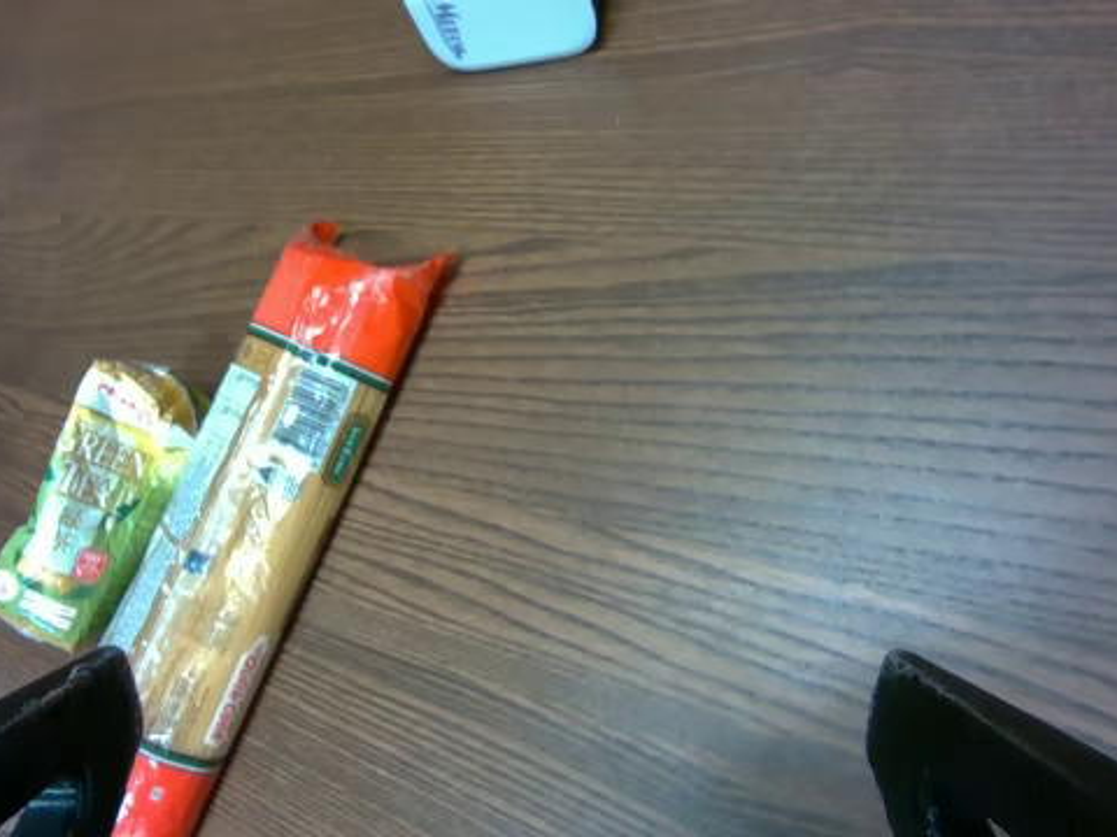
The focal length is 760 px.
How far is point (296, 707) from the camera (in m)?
0.329
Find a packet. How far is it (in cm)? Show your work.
Location: (54, 584)
Edges: (29, 633), (162, 367)
Size in the image = sqrt((162 - 29)^2 + (633 - 367)^2) = 297 px
Real size ≈ 13.8 cm
Distance from the camera = focal length * real size / size in the image = 760 * 13.8 / 297 = 35.3 cm
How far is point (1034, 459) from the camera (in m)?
0.240
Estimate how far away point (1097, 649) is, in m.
0.220
